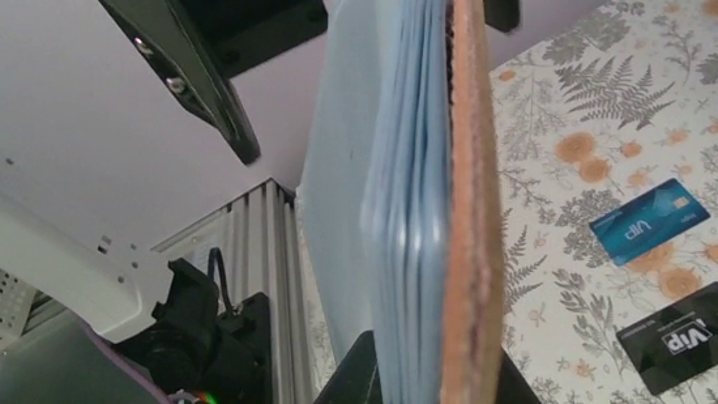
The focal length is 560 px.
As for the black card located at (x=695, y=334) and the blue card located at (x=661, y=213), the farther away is the blue card.
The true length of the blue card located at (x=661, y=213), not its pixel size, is 8 centimetres.
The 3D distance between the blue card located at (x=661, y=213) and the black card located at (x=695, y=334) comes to 11 centimetres.
